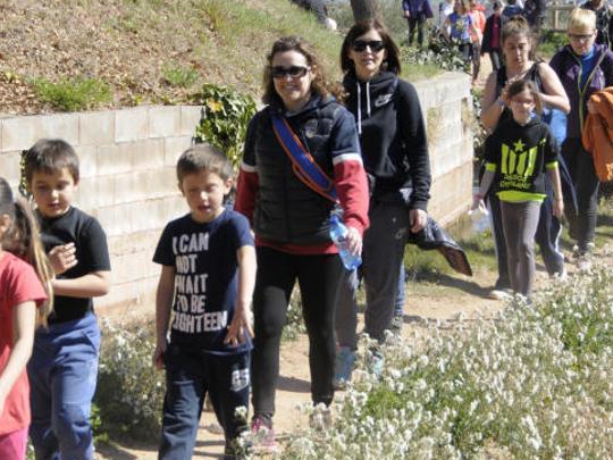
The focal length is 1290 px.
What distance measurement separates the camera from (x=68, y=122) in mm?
8045

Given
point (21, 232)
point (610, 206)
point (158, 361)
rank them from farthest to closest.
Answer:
point (610, 206) > point (158, 361) > point (21, 232)

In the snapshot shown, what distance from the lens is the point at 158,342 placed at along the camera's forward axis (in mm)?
5366

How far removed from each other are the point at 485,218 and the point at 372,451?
23.8 ft

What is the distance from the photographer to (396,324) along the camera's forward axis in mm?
7686

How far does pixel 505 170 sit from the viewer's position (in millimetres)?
8383

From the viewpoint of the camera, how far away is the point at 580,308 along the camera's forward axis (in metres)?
8.19

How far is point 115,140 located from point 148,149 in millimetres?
330

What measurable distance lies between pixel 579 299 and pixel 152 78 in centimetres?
408

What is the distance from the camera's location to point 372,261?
6.94 metres

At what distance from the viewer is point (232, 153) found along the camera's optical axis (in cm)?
934

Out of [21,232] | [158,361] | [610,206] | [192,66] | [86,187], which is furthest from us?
[610,206]

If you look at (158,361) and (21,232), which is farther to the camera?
(158,361)

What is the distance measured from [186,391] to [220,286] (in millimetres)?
449

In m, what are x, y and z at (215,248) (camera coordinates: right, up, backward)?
(-0.37, -0.07, -5.24)

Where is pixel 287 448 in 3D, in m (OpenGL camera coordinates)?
(-0.08, -0.89, -5.28)

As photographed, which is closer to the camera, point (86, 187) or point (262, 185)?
point (262, 185)

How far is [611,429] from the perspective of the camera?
22.3 ft

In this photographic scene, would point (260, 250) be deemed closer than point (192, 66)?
Yes

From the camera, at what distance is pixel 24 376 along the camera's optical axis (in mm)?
4399

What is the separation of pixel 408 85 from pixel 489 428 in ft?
5.96

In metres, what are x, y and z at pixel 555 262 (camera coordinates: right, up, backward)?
(1.79, -0.24, -9.30)

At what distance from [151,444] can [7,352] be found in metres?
2.36
